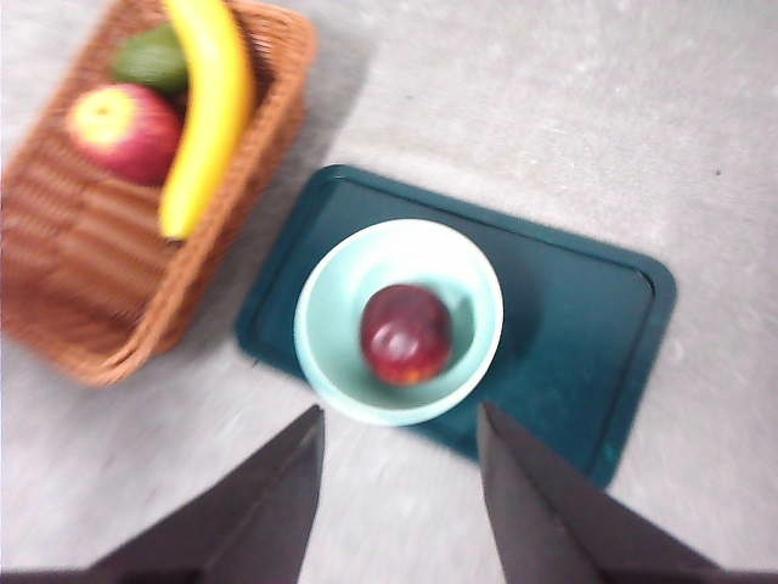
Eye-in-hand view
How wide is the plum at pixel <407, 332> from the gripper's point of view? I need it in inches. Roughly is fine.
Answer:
Approximately 2in
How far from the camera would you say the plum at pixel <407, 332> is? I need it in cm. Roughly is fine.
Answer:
Approximately 31cm
